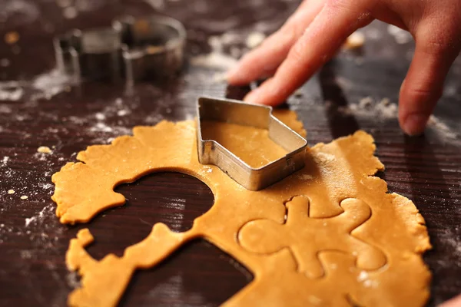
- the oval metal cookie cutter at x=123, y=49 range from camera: 45.3 cm
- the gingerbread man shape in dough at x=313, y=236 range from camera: 32.6 cm
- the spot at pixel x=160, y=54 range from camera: 45.1 cm
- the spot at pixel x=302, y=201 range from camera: 34.4 cm
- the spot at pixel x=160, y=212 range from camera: 34.5 cm
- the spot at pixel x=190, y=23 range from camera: 53.9 cm
